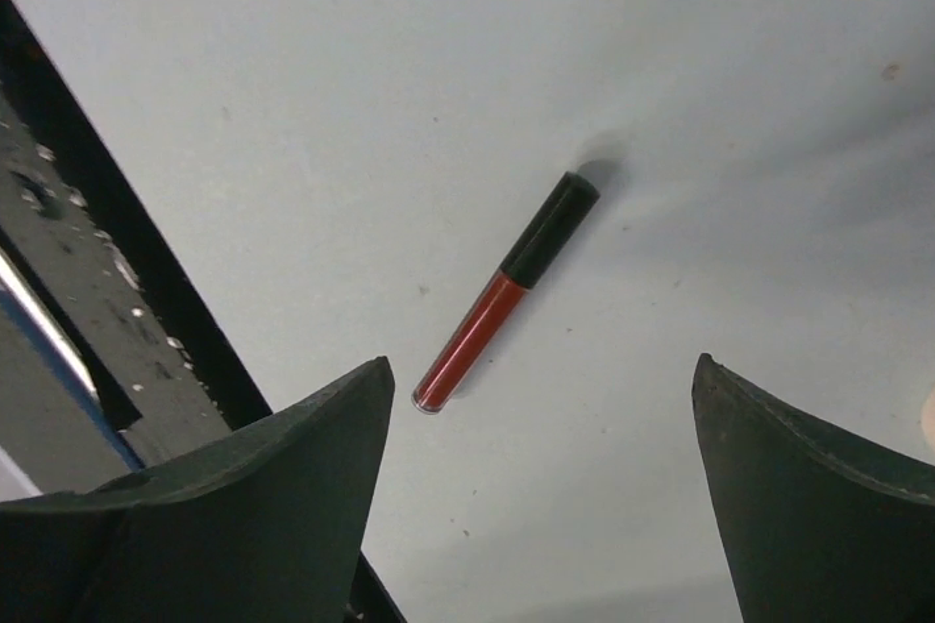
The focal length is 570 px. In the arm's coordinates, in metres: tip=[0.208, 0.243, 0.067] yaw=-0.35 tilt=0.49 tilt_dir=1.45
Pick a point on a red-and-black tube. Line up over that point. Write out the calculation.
Red-and-black tube: at (574, 195)
Going straight down, the gripper lands at: (559, 291)
Offset right in the picture ≈ 0.005 m
Offset up in the picture ≈ 0.036 m
Picture right, in the arm's axes = (cos(yaw), sin(yaw)) = (cos(-0.35), sin(-0.35)) = (0.939, -0.343)
Picture up, in the arm's axes = (-sin(yaw), cos(yaw)) = (0.343, 0.939)
Move = offset right * picture right + offset up * picture up = 0.005 * (0.939, -0.343) + 0.036 * (0.343, 0.939) = (0.017, 0.032) m
Goal = tip + move = (0.208, 0.243) + (0.017, 0.032) = (0.225, 0.275) m
Length of the move = sqrt(0.017^2 + 0.032^2) = 0.036 m
Lined up before moving (within 0.02 m)? 0.036 >= 0.02, so no
